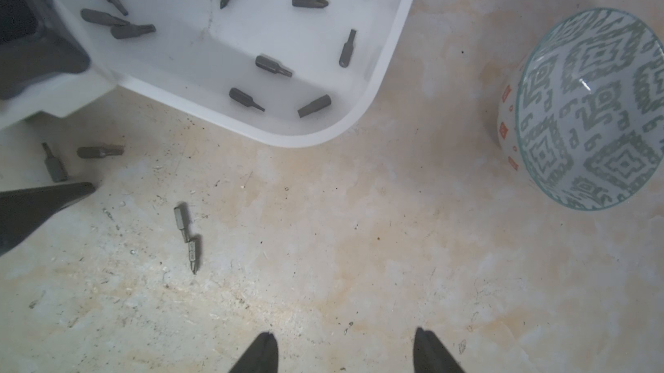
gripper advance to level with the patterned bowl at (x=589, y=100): 157 mm
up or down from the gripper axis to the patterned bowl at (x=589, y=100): Up
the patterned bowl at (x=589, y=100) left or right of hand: Right
